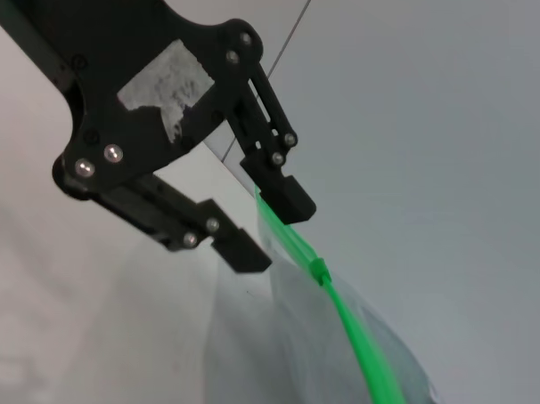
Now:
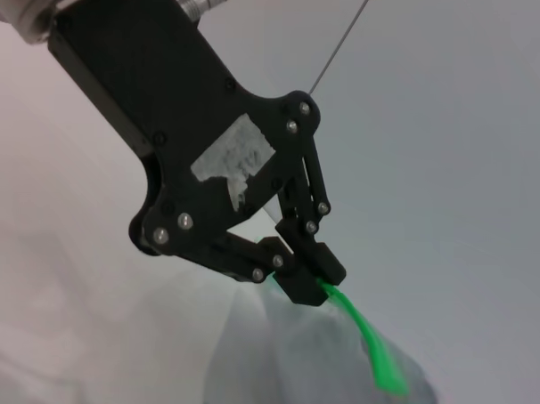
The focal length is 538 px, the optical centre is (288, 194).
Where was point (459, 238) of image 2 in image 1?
[430, 197]
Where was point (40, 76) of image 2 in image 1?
out of view
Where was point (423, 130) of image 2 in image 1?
[393, 90]
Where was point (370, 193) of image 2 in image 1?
[342, 157]
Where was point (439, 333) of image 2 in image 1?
[413, 291]
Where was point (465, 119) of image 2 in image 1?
[434, 77]
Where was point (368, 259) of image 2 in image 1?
[342, 223]
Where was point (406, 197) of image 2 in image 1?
[378, 158]
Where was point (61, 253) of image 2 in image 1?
[22, 221]
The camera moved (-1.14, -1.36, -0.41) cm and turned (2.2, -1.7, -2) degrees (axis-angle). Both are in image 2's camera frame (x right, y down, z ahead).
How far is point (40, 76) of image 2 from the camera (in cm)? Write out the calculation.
Same point in image 1: out of view, so can't triangulate
Depth by eye ≈ 51.5 cm
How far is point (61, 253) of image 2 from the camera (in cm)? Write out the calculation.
Same point in image 1: (22, 221)
Lens distortion: small
Without the rotation = (22, 221) rotated by (-2.2, 1.7, 2) degrees = (40, 232)
Shift in x = 40 − 61 = -21 px
Pixels from centre = 40 − 288 = -248 px
Depth = (focal length × move right − pixels from centre × move ahead) / shift = (538 × (-1.14) − (-248) × (-0.41)) / (-21) = (-613.32 − 101.68) / (-21) = -715 / (-21) = 34.0 cm
